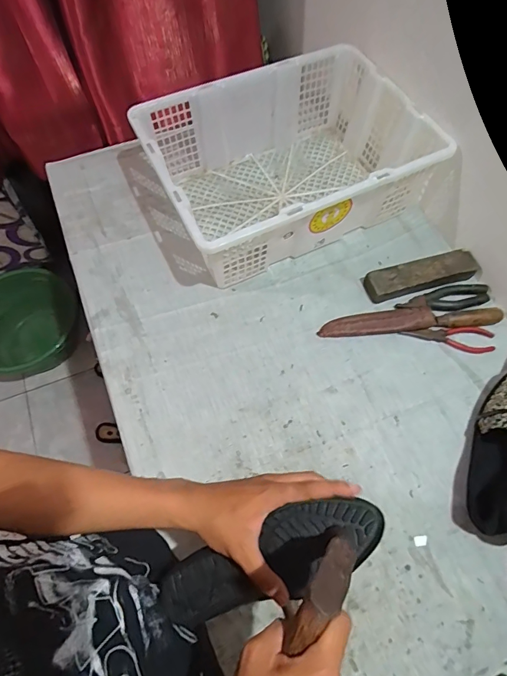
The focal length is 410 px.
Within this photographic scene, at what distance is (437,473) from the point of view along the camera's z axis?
61.7 centimetres

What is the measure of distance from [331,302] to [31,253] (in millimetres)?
1210

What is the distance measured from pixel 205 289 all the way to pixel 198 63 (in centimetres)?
67.9

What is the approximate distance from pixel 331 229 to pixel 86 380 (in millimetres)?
1127

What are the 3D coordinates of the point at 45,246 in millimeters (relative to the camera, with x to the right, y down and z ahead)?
(-748, -328, 1472)

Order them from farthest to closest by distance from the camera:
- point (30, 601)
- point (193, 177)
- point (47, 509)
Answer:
point (193, 177)
point (47, 509)
point (30, 601)

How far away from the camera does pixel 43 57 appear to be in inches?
38.09

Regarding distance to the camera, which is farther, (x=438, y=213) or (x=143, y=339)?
(x=438, y=213)

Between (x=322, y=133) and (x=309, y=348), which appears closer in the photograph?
(x=309, y=348)

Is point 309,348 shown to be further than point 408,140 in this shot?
No

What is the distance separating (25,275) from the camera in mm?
1549

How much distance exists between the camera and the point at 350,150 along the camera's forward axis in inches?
36.38

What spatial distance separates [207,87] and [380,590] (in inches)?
34.64

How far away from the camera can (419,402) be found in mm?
665

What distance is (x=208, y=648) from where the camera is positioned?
45.4 centimetres

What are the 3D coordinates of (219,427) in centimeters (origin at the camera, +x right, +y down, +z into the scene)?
(-5.4, 14.1, 64.2)

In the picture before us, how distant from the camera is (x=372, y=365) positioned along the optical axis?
68.8 centimetres

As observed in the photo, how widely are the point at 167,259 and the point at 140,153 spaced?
1.024 ft

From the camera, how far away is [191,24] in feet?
3.214

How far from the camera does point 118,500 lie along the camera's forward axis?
1.272 feet

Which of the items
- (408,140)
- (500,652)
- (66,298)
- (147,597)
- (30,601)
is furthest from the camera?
(66,298)

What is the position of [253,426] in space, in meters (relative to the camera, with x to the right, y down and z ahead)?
(0.000, 0.139, 0.643)

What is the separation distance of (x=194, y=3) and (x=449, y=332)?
92.5 centimetres
